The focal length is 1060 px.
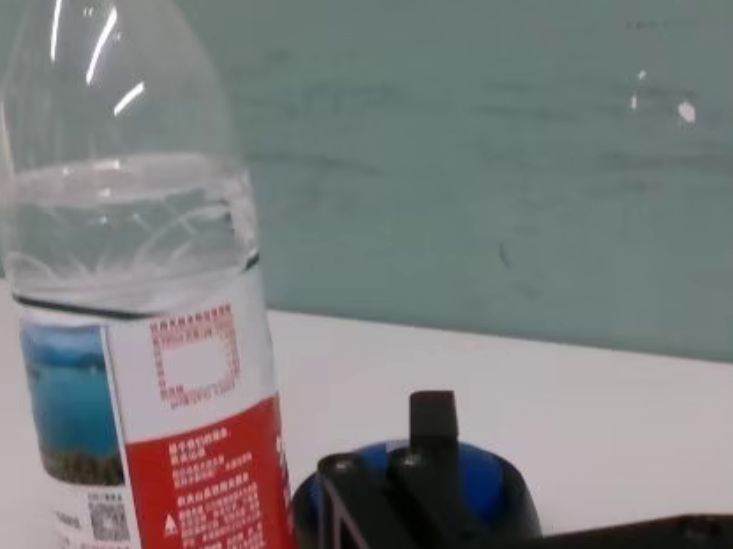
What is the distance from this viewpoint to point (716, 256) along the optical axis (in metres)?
0.512

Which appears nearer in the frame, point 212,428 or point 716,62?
point 212,428

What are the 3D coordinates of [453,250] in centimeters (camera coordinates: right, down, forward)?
(4.9, -1.3, 60.2)

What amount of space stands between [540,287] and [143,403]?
34.9 centimetres

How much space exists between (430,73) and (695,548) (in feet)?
1.587

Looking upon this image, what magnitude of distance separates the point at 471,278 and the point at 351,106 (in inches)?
4.81

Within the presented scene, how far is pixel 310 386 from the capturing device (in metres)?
0.552

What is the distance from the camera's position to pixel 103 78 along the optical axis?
255 millimetres

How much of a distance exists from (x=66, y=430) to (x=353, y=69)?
0.384 metres

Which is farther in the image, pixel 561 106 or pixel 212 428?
pixel 561 106

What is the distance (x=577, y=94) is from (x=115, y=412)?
34.3cm

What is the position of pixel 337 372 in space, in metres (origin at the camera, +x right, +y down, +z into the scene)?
(-0.015, 0.052, 0.565)

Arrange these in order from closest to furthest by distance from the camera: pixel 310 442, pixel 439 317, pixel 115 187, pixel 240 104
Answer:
pixel 115 187
pixel 310 442
pixel 439 317
pixel 240 104

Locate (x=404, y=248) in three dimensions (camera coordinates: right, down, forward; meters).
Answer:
(0.022, -0.015, 0.622)

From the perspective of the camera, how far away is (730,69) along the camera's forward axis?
48.5cm

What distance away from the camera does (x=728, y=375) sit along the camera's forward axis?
0.505m

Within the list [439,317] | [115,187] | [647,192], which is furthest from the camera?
[439,317]

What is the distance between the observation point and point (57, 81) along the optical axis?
25.4 centimetres

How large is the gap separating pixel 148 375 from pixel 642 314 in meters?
0.344

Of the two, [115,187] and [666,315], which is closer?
[115,187]

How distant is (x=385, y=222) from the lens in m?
0.625

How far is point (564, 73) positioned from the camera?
53.3 centimetres

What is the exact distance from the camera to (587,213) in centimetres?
54.7
